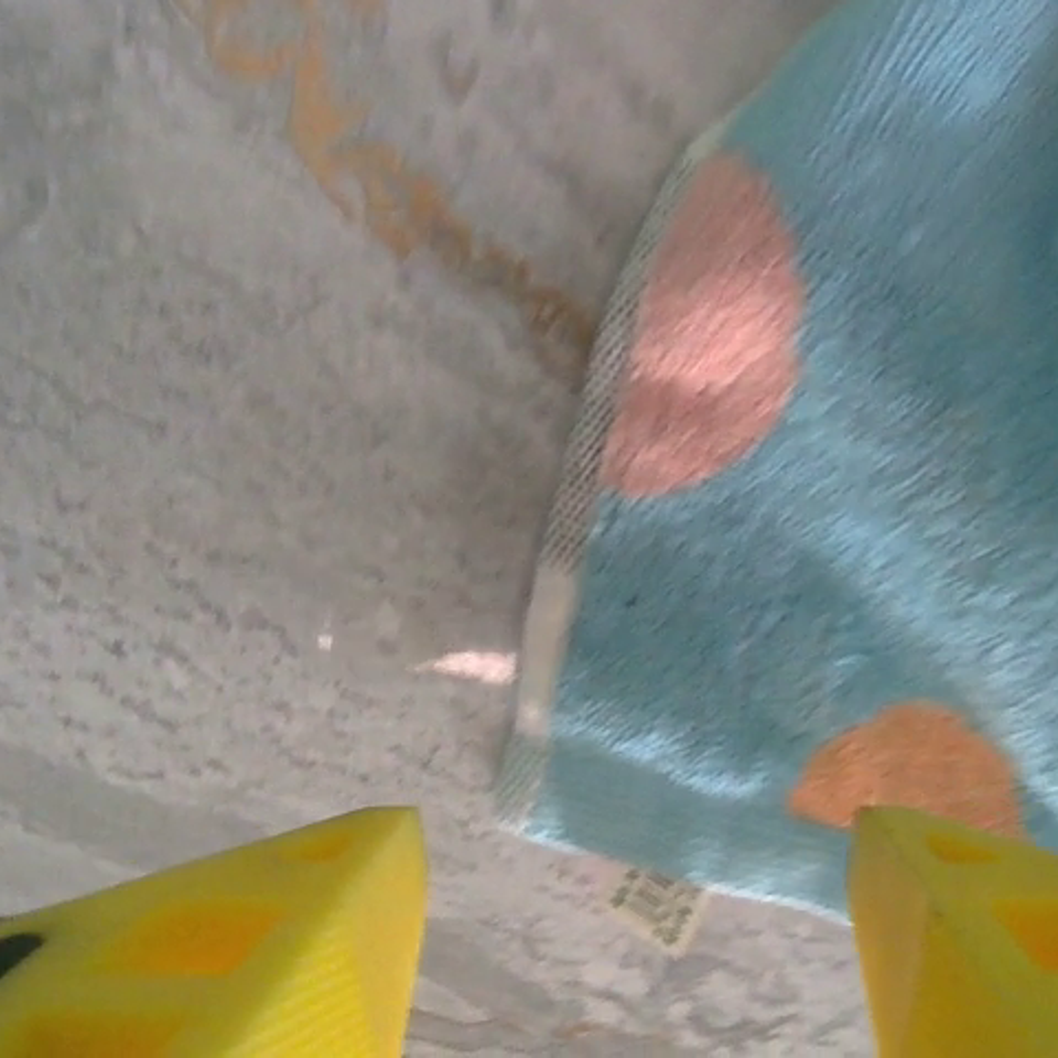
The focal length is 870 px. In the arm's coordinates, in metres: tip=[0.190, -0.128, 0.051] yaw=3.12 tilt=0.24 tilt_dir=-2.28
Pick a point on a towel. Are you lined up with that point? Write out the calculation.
Towel: pixel (933, 523)
Going straight down, the gripper lands at: (594, 692)
Gap right in the picture ~ 0.048 m
Gap up in the picture ~ 0.026 m
Picture right, in the arm's axes = (cos(yaw), sin(yaw)) = (cos(3.12), sin(3.12)) = (-1.000, 0.022)
Picture up, in the arm's axes = (-sin(yaw), cos(yaw)) = (-0.022, -1.000)
Move = gap right * picture right + gap up * picture up = 0.048 * (-1.000, 0.022) + 0.026 * (-0.022, -1.000) = (-0.049, -0.025) m
New position = tip + move = (0.190, -0.128) + (-0.049, -0.025) = (0.141, -0.153) m
Distance to move = sqrt((-0.049)**2 + (-0.025)**2) = 0.055 m
Lined up (within 0.02 m)? 0.055 >= 0.02, so no
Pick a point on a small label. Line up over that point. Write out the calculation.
Small label: pixel (660, 904)
Going straight down, the gripper lands at: (594, 692)
Gap right in the picture ~ 0.011 m
Gap up in the picture ~ -0.041 m
Picture right, in the arm's axes = (cos(yaw), sin(yaw)) = (cos(3.12), sin(3.12)) = (-1.000, 0.022)
Picture up, in the arm's axes = (-sin(yaw), cos(yaw)) = (-0.022, -1.000)
Move = gap right * picture right + gap up * picture up = 0.011 * (-1.000, 0.022) + (-0.041) * (-0.022, -1.000) = (-0.010, 0.041) m
New position = tip + move = (0.190, -0.128) + (-0.010, 0.041) = (0.180, -0.087) m
Distance to move = sqrt((-0.010)**2 + 0.041**2) = 0.042 m
Already lined up (within 0.02 m)? 0.042 >= 0.02, so no
